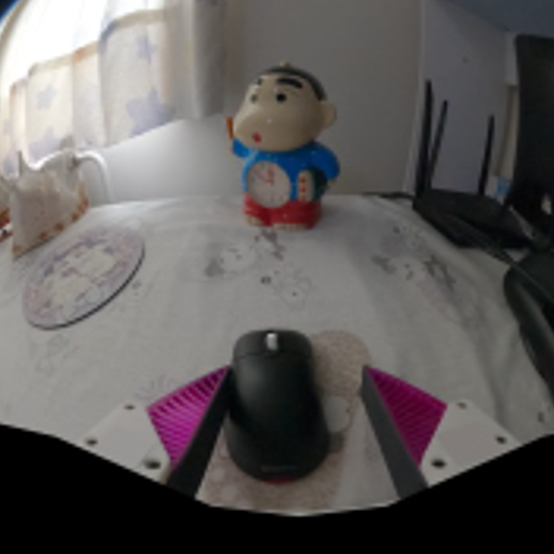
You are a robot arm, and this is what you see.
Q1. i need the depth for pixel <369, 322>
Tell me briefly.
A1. The photo places pixel <369, 322> at a depth of 9.8 inches.

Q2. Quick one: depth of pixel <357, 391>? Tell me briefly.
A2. The distance between the lens and pixel <357, 391> is 7.7 inches.

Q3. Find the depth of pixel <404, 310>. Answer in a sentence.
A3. Seen from the camera, pixel <404, 310> lies at a depth of 10.2 inches.

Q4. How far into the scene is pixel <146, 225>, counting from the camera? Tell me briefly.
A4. Pixel <146, 225> lies at roughly 15.7 inches from the camera.

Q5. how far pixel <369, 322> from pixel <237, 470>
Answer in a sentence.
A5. The direct distance between pixel <369, 322> and pixel <237, 470> works out to 6.9 inches.

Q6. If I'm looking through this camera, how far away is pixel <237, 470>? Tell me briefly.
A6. Pixel <237, 470> sits 5.9 inches from the camera.

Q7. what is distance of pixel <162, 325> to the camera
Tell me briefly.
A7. The camera is separated from pixel <162, 325> by 9.8 inches.

